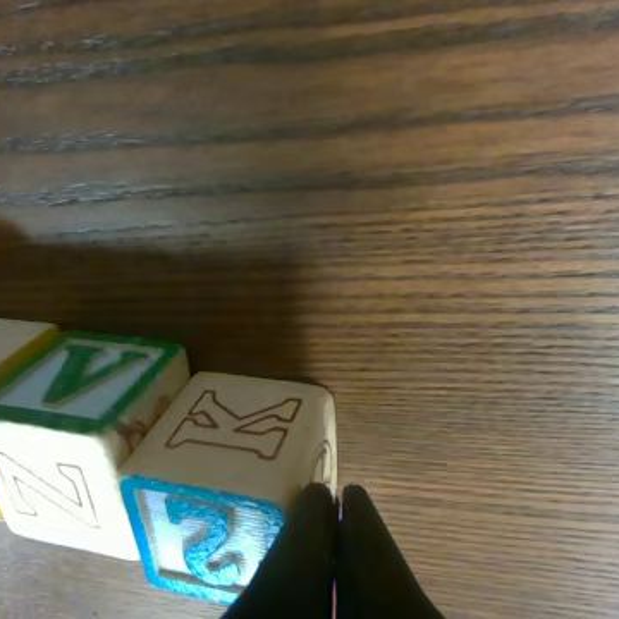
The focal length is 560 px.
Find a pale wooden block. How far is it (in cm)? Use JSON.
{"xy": [239, 446], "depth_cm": 9.6}
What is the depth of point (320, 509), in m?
0.081
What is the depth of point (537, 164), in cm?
8.2
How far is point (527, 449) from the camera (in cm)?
10.6
